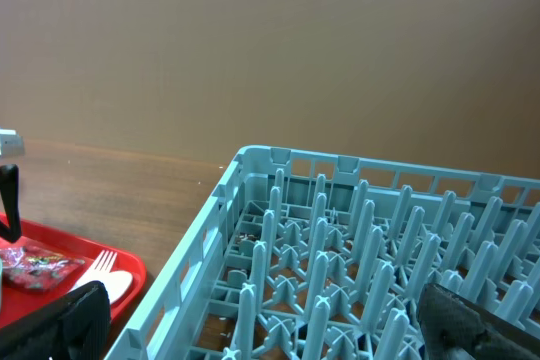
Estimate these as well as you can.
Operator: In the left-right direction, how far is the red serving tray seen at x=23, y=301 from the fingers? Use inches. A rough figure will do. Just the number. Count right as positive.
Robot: -9
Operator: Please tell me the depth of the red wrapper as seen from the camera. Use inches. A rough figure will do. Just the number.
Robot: 14
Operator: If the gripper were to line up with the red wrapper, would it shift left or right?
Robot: left
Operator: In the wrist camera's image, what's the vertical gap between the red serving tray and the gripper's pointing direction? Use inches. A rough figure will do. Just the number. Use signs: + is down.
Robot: 7
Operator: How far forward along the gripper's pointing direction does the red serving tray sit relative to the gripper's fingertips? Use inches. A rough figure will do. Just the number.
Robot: 6
